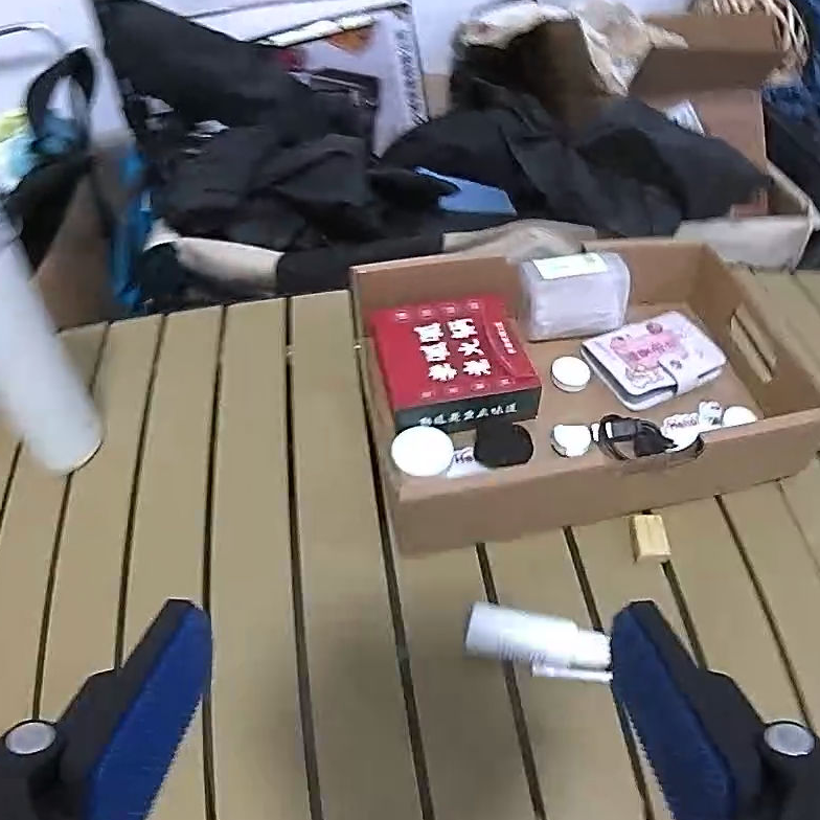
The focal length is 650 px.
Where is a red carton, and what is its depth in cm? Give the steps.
Pixel: (455, 365)
Endpoints: (382, 375), (528, 353)
Span in the image = sqrt((528 - 382)**2 + (375 - 353)**2) = 148 px
Actual span ~ 10.5 cm
Distance = focal length * actual span / span in the image = 650 * 10.5 / 148 = 46.1 cm
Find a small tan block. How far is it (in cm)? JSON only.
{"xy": [647, 530], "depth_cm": 38.5}
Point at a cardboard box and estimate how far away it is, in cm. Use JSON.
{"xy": [548, 493], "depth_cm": 35.9}
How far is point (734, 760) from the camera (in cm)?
6.8
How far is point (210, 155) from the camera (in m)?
0.596
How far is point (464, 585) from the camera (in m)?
0.378
